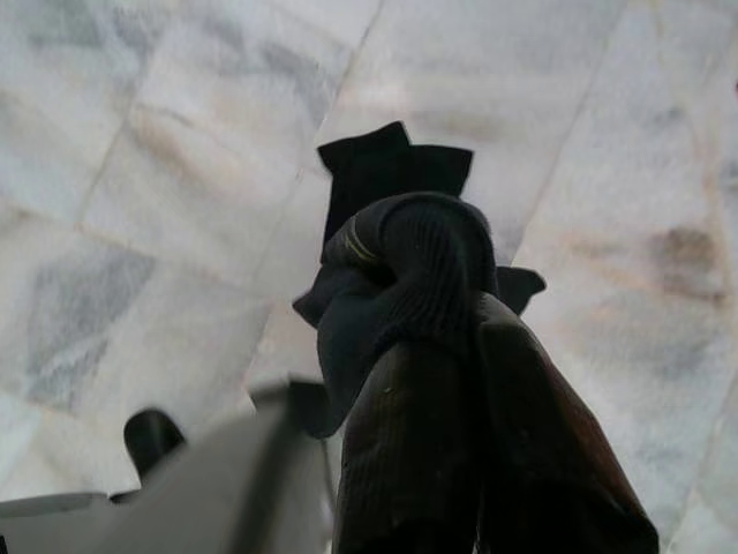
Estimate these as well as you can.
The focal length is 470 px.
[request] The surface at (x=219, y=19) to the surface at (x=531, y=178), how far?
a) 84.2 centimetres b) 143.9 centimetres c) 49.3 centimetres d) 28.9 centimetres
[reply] c
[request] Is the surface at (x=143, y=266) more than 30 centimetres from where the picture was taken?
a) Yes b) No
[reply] a
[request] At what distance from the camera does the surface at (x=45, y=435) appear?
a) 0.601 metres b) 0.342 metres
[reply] a
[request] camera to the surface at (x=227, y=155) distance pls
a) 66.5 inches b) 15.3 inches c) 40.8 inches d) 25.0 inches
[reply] d
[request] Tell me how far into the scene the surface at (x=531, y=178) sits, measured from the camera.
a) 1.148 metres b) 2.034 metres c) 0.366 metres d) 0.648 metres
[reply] d
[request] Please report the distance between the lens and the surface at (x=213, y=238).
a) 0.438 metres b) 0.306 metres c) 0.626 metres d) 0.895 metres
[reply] c
